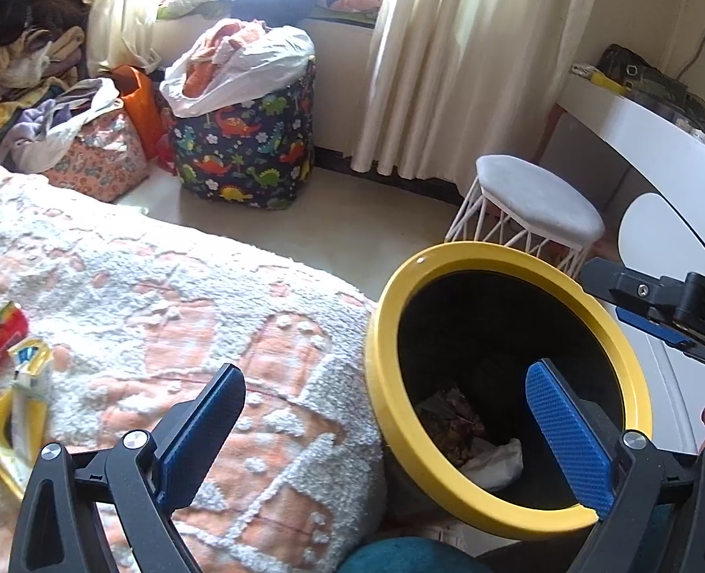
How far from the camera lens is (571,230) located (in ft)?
1.994

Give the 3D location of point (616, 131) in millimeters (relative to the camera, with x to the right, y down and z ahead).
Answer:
(665, -391, 624)

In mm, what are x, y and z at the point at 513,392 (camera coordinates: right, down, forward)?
(195, 132, 380)

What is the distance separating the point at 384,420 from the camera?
0.190m

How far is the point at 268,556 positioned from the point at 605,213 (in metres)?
1.573

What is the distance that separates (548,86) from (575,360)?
108.0cm

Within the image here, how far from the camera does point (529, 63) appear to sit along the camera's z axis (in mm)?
844

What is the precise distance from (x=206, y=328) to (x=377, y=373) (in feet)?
0.427

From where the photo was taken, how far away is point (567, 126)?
3.326 feet

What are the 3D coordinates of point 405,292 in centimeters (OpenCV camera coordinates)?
(4.0, 0.4, 26.0)

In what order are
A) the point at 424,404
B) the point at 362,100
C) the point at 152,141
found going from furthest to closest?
the point at 152,141 > the point at 362,100 > the point at 424,404

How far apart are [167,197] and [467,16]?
1.235 meters

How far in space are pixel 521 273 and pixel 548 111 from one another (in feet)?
3.411

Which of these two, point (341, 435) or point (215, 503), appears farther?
point (341, 435)

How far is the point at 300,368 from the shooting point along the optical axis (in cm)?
23.6

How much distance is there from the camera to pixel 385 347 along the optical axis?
0.716 feet

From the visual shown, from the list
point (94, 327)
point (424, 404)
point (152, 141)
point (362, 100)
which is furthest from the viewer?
point (152, 141)

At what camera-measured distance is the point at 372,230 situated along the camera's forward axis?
1209mm

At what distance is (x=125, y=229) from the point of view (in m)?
0.289

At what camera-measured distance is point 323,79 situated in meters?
1.150

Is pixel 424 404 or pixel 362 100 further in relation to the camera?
pixel 362 100

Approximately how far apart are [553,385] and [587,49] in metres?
1.387

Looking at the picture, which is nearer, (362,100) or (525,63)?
(525,63)
